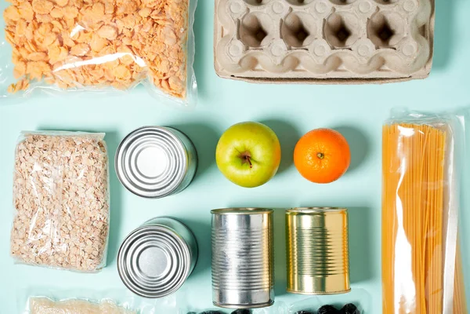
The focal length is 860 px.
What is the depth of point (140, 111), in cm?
105.6
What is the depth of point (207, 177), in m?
1.048
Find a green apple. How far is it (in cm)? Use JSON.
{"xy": [248, 154], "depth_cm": 97.1}
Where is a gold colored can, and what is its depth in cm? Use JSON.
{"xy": [317, 250], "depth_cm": 96.9}
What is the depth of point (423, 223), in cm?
98.1
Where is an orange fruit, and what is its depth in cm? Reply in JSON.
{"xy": [322, 155], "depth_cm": 96.6}
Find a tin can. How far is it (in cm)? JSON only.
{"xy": [242, 257], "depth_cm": 96.7}
